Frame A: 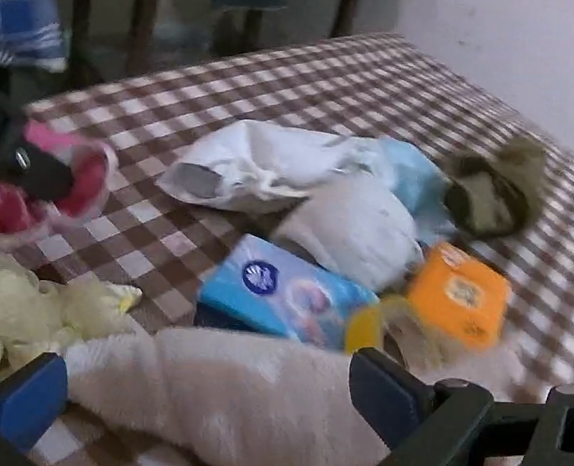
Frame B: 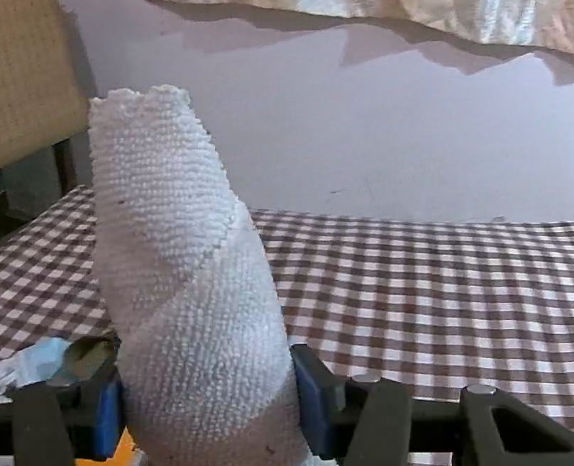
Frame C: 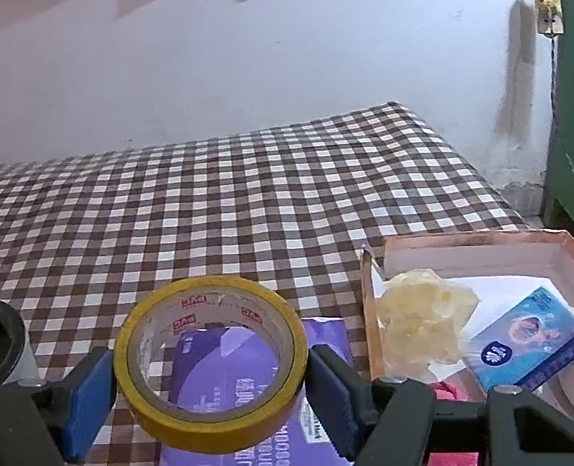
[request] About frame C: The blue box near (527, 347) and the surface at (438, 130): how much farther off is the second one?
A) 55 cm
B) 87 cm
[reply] B
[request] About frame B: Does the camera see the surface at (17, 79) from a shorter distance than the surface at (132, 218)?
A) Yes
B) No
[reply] B
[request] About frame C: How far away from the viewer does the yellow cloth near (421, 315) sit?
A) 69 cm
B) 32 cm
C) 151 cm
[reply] B
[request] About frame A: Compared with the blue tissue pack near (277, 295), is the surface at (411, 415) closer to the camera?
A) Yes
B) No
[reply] A
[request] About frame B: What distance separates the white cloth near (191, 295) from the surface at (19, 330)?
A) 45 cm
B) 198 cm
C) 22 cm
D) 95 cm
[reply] A
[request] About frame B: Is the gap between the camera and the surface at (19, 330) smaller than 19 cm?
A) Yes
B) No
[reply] B
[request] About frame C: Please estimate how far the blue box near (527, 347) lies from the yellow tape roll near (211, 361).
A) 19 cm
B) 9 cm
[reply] A
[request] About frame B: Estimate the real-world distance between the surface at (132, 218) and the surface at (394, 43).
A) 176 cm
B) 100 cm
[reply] B
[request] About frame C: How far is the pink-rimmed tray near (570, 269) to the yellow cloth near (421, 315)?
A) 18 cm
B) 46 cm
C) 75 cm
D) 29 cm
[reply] A
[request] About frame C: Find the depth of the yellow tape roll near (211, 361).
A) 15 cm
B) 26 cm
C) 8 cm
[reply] B
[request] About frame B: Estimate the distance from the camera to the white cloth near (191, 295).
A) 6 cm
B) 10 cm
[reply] B
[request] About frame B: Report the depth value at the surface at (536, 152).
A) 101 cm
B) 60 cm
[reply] A
